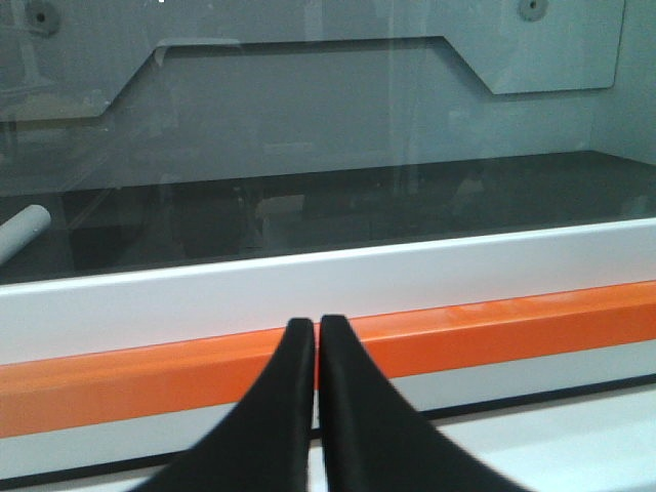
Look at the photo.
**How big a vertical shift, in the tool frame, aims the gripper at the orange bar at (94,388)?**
8.0 cm down

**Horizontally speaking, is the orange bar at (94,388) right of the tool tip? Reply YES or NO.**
NO

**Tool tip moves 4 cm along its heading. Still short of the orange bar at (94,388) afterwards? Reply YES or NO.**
YES

